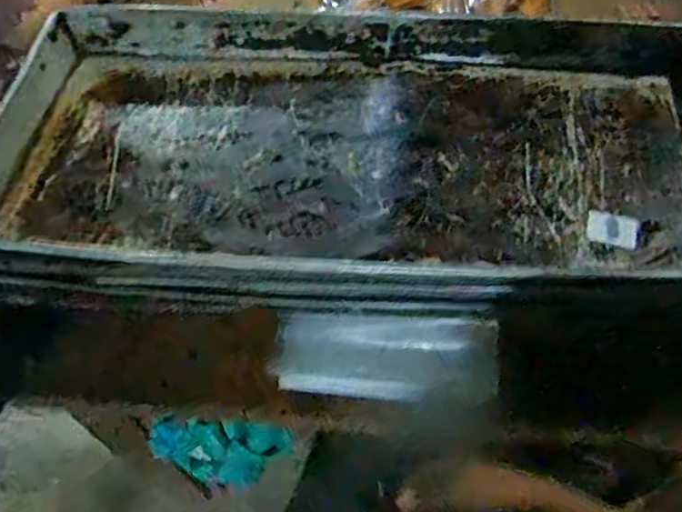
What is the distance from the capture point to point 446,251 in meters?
0.665

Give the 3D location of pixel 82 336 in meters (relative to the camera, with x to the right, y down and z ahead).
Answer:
(-0.296, 0.091, 0.788)

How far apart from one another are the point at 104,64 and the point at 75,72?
0.037 metres

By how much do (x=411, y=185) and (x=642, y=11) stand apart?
62.6 centimetres

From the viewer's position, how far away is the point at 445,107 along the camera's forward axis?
0.768 meters

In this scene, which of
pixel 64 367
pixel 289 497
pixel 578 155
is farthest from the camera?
pixel 289 497

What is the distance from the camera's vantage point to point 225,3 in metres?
1.138

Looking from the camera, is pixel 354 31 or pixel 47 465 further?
pixel 47 465

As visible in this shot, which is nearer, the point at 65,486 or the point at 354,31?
the point at 354,31

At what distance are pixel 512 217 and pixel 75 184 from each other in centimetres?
49.7

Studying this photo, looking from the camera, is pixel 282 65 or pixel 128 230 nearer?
pixel 128 230

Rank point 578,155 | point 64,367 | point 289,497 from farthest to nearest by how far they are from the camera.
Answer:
point 289,497 → point 64,367 → point 578,155

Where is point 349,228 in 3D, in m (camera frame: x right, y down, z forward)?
(0.011, -0.031, 0.693)

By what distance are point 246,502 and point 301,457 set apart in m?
0.143

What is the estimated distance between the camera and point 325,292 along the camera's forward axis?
0.663 meters

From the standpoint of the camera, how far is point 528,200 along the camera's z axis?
0.694 m

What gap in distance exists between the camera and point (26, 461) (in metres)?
1.518

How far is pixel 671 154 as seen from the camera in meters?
0.710

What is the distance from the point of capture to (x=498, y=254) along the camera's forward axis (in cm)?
65.4

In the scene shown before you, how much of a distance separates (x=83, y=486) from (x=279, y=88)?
107.7cm

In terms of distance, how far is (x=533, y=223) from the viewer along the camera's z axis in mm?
679

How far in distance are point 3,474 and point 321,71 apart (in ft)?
3.969

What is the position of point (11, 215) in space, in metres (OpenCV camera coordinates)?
(-0.357, -0.047, 0.744)
